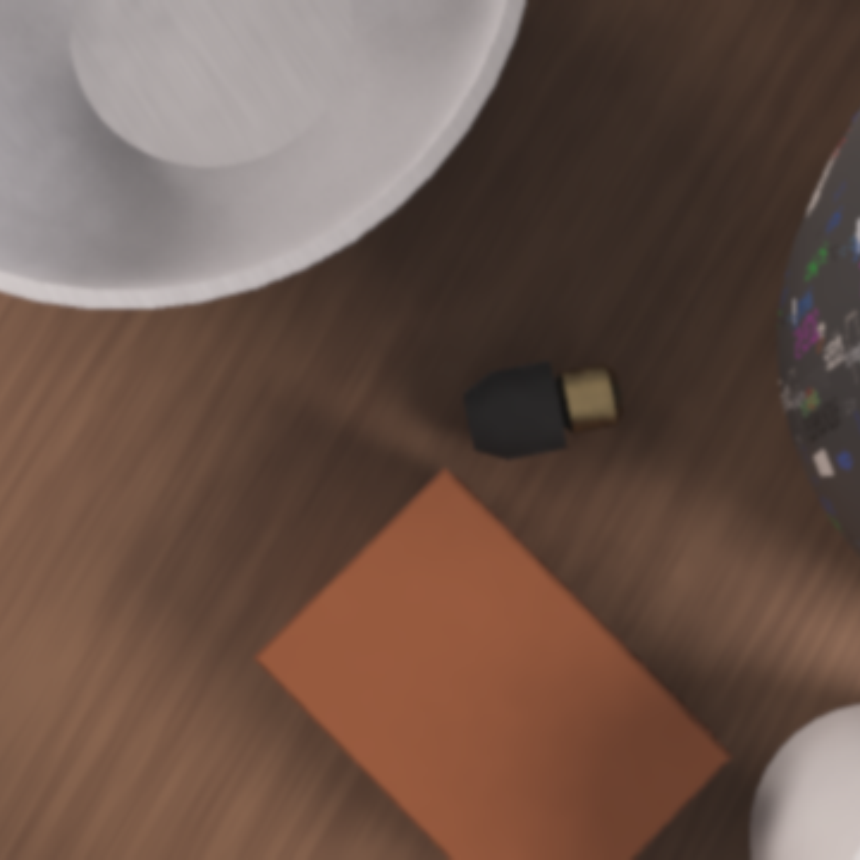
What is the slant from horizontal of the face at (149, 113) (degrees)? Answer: 0°
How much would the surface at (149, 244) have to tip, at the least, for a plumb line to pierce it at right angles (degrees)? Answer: 53°
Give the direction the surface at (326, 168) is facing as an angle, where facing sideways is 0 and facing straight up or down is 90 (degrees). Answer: 42°
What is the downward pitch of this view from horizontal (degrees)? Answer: 83°
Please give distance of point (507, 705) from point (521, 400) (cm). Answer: 7 cm
